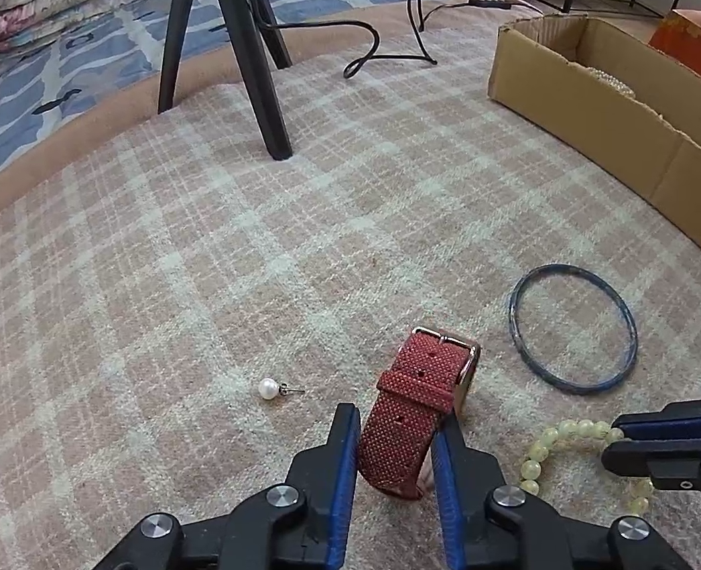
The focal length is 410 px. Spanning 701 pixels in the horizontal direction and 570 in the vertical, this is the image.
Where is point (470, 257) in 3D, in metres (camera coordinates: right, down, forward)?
(0.060, -0.014, 0.201)

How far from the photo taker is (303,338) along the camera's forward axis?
6.99 inches

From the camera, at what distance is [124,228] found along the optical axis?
0.222m

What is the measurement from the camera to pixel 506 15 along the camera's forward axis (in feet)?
1.424

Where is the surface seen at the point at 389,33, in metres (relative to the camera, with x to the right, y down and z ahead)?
(0.033, -0.261, 0.371)

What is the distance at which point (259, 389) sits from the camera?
16.2 centimetres

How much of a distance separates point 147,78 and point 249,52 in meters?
0.190

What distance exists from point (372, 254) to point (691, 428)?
0.164 metres

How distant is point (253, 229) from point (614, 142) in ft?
0.763

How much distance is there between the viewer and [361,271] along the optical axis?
0.647ft

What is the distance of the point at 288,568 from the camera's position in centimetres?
6.3

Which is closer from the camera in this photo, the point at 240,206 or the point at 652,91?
the point at 240,206

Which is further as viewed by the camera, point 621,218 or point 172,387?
point 621,218

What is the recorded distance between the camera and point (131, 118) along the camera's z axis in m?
0.298

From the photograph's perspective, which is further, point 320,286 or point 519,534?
point 320,286

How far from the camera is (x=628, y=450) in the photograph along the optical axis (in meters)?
0.121

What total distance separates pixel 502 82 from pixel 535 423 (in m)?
0.246

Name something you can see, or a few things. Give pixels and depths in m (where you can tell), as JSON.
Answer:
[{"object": "open cardboard box", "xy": [646, 111], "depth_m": 0.185}, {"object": "red woven watch", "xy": [415, 400], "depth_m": 0.105}, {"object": "pearl earring", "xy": [271, 389], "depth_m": 0.161}, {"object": "cable", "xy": [402, 56]}, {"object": "black tripod", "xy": [230, 11], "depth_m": 0.208}]
